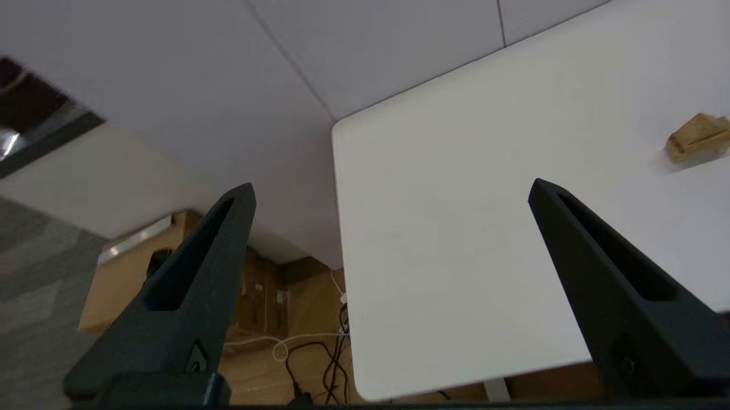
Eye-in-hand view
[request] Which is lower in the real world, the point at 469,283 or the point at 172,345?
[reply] the point at 469,283
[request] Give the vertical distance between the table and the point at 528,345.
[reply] 0 millimeters
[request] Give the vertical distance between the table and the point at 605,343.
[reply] 453 millimeters
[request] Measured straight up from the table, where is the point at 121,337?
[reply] 513 millimeters
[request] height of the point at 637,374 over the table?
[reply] 461 millimeters
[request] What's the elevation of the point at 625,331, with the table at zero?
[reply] 462 millimeters
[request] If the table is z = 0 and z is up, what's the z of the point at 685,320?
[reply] 467 millimeters
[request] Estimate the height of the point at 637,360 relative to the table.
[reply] 462 millimeters
